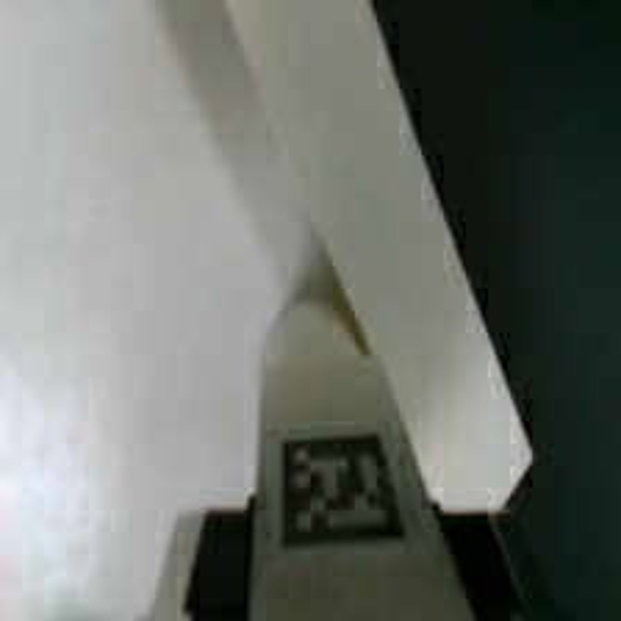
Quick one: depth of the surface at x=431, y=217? 0.108 meters
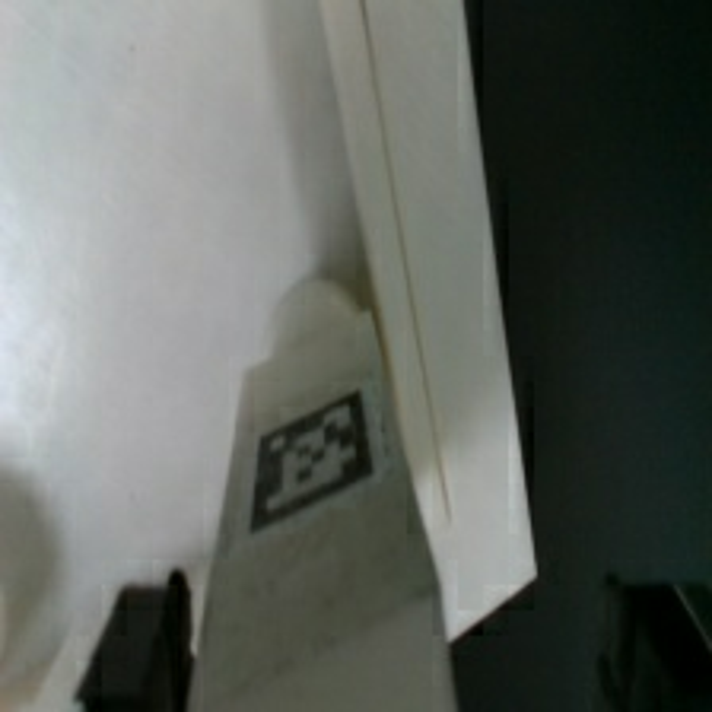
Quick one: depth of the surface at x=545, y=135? 0.142 meters
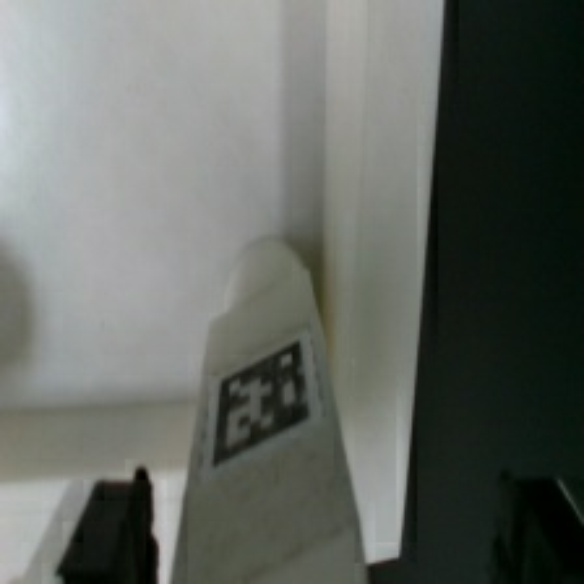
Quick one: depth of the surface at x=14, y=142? 0.126 meters
